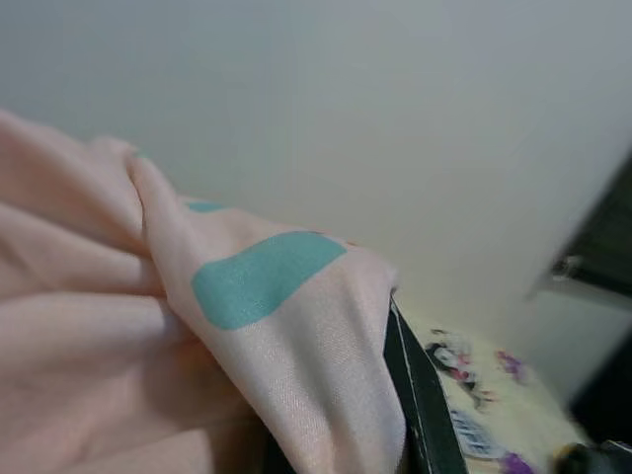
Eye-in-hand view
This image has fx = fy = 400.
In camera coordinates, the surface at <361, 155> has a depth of 85.7 centimeters.
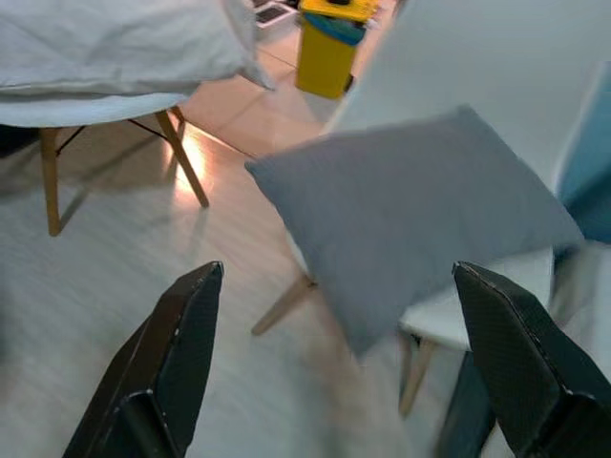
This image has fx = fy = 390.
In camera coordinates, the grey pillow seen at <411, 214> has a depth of 54.4 centimeters.
